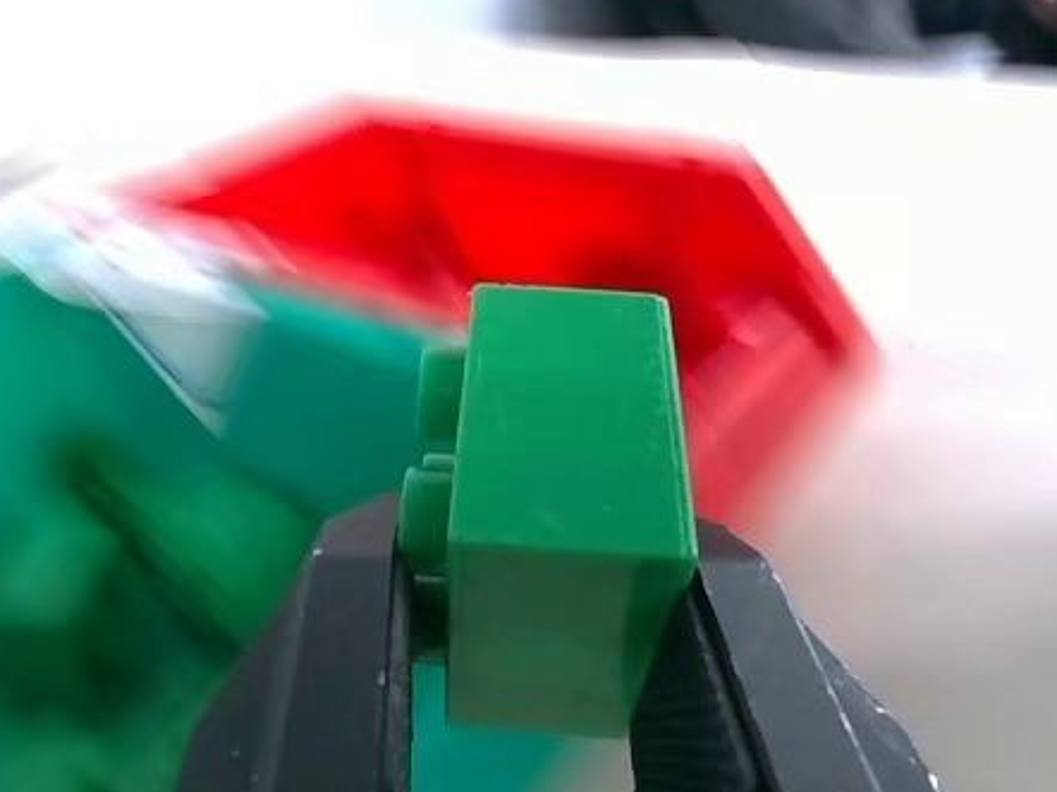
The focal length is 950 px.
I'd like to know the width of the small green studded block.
0.025 m.
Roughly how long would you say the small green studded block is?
0.043 m.
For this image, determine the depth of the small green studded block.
0.076 m.
